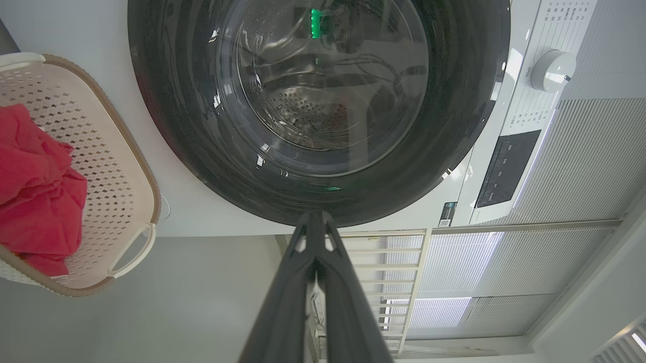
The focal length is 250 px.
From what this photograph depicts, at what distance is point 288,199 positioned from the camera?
0.430 metres

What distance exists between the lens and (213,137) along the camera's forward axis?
37.5 cm

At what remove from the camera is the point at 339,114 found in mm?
412

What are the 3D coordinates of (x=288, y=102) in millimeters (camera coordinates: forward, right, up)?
(413, -57, 127)

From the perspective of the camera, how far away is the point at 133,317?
0.517 meters

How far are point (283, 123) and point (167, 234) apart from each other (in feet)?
1.221

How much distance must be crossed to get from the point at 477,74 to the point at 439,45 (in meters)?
0.061

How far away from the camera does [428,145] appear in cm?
37.2

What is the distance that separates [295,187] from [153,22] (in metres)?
0.298

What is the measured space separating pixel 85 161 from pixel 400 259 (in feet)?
6.168

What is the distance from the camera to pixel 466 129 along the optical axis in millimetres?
345

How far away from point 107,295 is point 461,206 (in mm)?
716

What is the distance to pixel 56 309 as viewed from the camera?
1.204 ft

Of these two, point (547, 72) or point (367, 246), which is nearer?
point (547, 72)

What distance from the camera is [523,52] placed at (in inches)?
12.70

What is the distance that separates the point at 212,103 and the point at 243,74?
0.233ft

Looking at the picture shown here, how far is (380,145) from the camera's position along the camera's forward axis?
1.324 feet

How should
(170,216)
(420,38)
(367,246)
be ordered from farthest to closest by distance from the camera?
(367,246)
(170,216)
(420,38)

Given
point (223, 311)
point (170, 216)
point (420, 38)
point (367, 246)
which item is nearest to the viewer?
point (420, 38)

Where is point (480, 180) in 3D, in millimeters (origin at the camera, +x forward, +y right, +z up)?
(441, 289, -6)

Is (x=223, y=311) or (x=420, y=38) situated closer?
(x=420, y=38)

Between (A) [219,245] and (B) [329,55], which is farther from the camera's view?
(A) [219,245]

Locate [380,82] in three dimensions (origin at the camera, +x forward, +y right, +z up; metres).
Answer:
(0.374, 0.089, 0.146)
